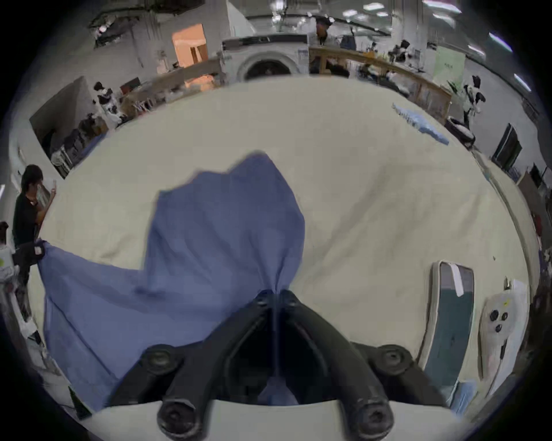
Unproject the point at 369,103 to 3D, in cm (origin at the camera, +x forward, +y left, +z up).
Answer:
(33.4, -26.6, 33.1)

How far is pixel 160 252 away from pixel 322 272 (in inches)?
8.19

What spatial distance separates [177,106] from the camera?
472 millimetres

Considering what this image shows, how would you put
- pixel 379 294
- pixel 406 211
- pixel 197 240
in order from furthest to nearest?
pixel 197 240, pixel 406 211, pixel 379 294

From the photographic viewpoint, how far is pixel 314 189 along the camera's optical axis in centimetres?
17.3

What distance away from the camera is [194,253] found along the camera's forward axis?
18.7 cm

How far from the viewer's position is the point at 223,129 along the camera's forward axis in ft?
0.882

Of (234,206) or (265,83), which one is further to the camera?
(265,83)

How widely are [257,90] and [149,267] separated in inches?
21.90

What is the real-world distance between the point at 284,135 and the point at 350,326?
0.260m

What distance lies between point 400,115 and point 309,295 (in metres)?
0.510

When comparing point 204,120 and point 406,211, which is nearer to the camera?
point 406,211

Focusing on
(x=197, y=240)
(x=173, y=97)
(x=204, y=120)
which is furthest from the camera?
(x=173, y=97)

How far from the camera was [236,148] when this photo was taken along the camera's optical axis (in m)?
0.226

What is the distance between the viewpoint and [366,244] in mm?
136

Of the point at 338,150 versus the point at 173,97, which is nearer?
the point at 338,150

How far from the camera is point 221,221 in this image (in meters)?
0.199

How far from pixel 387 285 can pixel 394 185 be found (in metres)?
0.129

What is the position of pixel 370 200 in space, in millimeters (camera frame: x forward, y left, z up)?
(161, -104, 23)

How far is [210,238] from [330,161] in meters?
0.181

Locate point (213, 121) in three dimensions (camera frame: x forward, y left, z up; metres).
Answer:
(0.300, 0.138, 0.219)

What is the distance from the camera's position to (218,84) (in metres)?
1.168

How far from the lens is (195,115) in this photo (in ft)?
1.142
